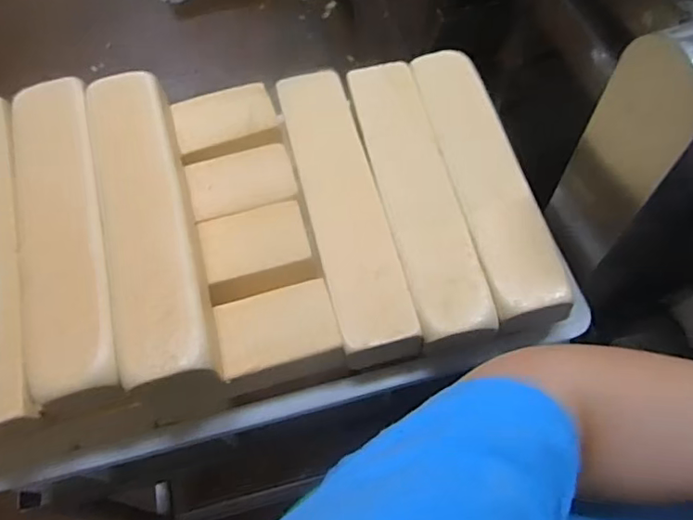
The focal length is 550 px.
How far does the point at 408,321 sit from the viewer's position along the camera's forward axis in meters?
0.53

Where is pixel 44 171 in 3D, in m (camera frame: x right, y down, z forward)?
(-0.306, -0.090, 0.561)

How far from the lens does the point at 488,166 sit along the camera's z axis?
23.52 inches

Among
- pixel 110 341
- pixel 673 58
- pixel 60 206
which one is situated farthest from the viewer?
pixel 60 206

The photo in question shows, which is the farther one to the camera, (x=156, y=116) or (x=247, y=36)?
(x=247, y=36)

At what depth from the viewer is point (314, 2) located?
188.6cm

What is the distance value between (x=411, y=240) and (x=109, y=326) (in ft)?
0.98

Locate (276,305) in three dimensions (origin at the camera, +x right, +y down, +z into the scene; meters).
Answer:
(-0.069, 0.045, 0.545)

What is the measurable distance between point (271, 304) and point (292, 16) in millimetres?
1561

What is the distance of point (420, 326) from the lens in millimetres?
527

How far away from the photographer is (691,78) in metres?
0.40

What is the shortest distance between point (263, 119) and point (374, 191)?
0.17 m

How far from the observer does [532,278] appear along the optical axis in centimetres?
53.9

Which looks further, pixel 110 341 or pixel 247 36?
pixel 247 36

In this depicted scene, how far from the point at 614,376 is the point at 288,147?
1.409ft

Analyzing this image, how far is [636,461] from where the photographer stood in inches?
12.11

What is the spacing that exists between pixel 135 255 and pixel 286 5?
1604 mm

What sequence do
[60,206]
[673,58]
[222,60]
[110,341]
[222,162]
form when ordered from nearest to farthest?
[673,58], [110,341], [60,206], [222,162], [222,60]

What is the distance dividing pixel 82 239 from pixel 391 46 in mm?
812

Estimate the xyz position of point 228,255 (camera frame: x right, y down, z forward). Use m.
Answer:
(-0.122, -0.004, 0.571)

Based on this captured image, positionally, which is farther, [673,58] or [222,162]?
[222,162]

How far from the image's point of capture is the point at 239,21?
188.7 centimetres

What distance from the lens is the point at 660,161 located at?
1.502 feet
